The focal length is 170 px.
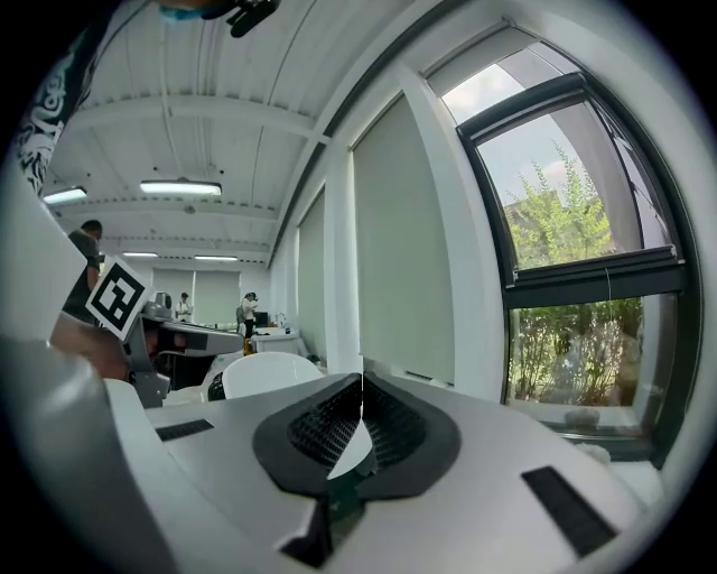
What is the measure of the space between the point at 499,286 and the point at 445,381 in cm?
48.4

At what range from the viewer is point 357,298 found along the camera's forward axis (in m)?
1.308

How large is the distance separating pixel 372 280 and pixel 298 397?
3.593 feet

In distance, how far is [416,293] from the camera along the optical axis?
850 millimetres

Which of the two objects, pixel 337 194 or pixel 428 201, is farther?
pixel 337 194

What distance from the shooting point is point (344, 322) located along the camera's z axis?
1.244 metres

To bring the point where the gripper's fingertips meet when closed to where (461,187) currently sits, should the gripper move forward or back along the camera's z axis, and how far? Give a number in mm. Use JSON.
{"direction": "forward", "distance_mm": 347}

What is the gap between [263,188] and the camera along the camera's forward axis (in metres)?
2.448

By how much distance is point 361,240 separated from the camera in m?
1.280

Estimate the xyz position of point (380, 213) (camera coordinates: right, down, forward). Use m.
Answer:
(0.143, -0.520, 1.096)

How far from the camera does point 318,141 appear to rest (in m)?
1.520

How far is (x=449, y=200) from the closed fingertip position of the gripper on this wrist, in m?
0.611

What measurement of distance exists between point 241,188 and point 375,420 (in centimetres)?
351.8

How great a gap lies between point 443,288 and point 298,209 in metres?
2.766

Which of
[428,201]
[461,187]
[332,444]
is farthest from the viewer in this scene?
[428,201]

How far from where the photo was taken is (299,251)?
9.459 feet

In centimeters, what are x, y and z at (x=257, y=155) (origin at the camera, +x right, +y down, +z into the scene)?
(-138.8, -182.5, 173.7)

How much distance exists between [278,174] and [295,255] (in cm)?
143.8

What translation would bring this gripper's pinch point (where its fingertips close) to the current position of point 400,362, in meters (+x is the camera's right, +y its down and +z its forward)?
(0.244, 0.369, 0.814)

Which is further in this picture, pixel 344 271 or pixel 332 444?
pixel 344 271

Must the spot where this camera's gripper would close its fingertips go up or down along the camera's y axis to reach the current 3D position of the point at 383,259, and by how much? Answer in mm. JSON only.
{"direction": "up", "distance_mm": 245}

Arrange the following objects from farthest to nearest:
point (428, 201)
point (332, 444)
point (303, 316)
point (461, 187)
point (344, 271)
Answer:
point (303, 316) > point (344, 271) > point (428, 201) > point (461, 187) > point (332, 444)

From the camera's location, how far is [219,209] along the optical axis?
254.1cm

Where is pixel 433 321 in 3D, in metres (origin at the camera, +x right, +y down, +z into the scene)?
(0.351, 0.151, 0.765)

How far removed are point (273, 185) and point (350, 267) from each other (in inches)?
92.65

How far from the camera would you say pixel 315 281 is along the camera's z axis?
2203mm

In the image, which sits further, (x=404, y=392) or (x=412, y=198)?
(x=412, y=198)
